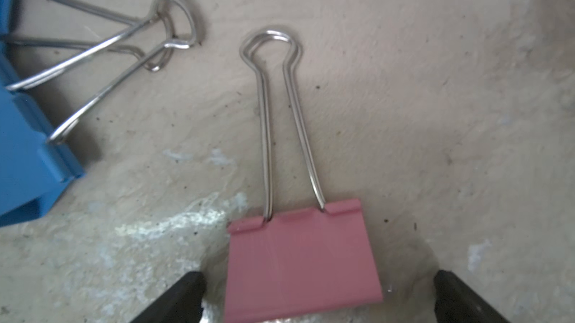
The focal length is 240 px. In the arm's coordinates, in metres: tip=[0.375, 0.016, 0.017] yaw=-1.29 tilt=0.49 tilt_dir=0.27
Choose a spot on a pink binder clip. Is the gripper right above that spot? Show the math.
Pink binder clip: pixel (299, 264)
Where the gripper would land: (321, 287)
Offset right in the image ≈ -0.008 m
Offset up in the image ≈ 0.012 m
Image right, in the arm's axes = (cos(yaw), sin(yaw)) = (cos(-1.29), sin(-1.29)) = (0.277, -0.961)
Image up, in the arm's axes = (-sin(yaw), cos(yaw)) = (0.961, 0.277)
Move = offset right × image right + offset up × image up = -0.008 × (0.277, -0.961) + 0.012 × (0.961, 0.277) = (0.009, 0.011) m
New position = tip + move = (0.375, 0.016) + (0.009, 0.011) = (0.384, 0.027) m
Length of the move = √(0.009² + 0.011²) = 0.014 m
Lined up (within 0.02 m)? 0.014 < 0.02, so yes
